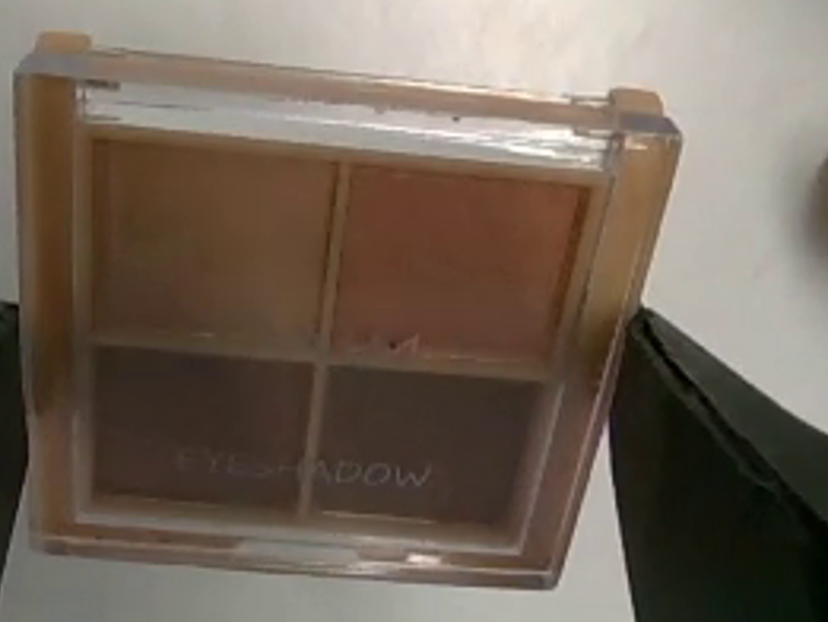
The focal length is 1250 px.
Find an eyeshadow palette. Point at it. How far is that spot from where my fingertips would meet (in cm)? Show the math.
Where the fingertips would meet: pixel (322, 338), depth ~ 14.9 cm
Eyeshadow palette: pixel (328, 306), depth ~ 13.8 cm
Forward = object depth - fingertip depth = 13.8 - 14.9 = -1.1 cm
Right of the fingertips ~ 0.1 cm
Down from the fingertips ~ -0.5 cm
Straight-line distance = sqrt(forward**2 + right**2 + down**2) = sqrt((-1.1)**2 + 0.1**2 + (-0.5)**2) = 1.2 cm
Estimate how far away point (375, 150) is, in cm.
12.9
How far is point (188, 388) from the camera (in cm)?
14.3
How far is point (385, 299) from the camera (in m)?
0.137
